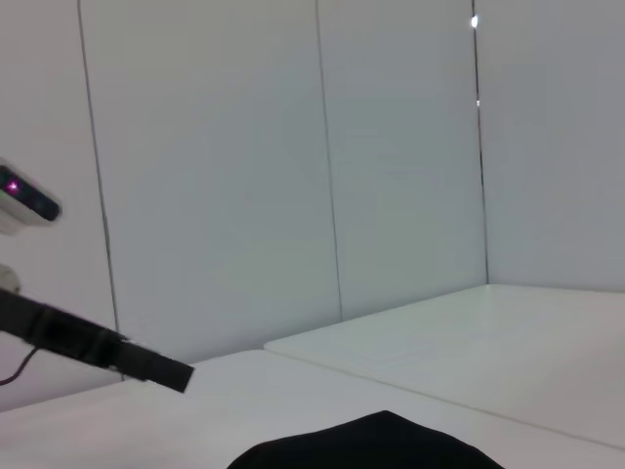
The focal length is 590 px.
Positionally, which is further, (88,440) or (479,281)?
(479,281)

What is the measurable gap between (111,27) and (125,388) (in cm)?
46.5

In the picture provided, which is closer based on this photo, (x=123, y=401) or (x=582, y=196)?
(x=123, y=401)

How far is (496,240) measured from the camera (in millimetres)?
1201

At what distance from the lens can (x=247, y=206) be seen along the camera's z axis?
902mm

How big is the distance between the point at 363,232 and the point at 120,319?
441 millimetres

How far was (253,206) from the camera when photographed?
0.91 meters

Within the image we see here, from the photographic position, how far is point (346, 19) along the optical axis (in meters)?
1.00

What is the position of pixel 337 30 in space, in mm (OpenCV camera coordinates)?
(31, -343, 992)

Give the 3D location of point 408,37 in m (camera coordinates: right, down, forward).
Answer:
(0.164, -0.362, 1.085)

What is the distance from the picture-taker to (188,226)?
0.85m

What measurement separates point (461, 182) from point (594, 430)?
72.8 centimetres

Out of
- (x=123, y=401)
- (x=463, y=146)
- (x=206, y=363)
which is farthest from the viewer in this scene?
(x=463, y=146)

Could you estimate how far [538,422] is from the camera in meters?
0.53

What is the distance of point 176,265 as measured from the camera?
32.97 inches

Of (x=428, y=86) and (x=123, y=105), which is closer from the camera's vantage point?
(x=123, y=105)

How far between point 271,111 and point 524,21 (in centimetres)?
52.3

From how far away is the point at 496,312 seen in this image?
97.2 cm

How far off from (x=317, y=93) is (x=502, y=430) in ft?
2.06

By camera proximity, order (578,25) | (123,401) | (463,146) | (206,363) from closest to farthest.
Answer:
(123,401) < (206,363) < (578,25) < (463,146)

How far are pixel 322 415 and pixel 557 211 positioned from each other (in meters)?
0.70

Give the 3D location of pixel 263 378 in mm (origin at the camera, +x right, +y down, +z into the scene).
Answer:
(-69, 176, 734)

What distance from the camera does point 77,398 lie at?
28.64 inches
